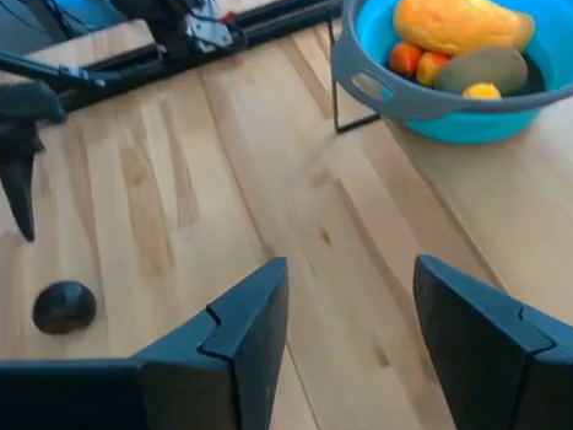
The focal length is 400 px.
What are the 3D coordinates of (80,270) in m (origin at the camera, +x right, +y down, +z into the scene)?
(-0.243, 0.066, 0.496)

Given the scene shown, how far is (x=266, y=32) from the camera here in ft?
2.14

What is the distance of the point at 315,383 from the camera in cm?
38.5

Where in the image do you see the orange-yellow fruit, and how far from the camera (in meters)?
(459, 20), 0.309 meters

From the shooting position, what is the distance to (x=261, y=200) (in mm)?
504

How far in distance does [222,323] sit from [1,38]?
2.57 m

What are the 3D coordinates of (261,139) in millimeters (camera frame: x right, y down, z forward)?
(-32, -104, 555)

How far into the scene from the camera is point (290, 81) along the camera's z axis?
606mm

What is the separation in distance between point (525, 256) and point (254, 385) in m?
0.26

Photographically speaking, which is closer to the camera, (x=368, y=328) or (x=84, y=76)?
(x=368, y=328)

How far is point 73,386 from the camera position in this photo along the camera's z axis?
3.7cm

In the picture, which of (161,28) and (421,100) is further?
(161,28)

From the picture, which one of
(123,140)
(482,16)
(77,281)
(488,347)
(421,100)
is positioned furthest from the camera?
(123,140)

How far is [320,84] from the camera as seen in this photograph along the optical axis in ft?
1.94

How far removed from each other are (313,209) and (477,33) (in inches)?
10.07

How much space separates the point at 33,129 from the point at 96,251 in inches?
9.50

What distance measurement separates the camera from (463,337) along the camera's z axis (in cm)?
7.5

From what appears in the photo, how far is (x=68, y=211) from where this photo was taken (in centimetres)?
54.6
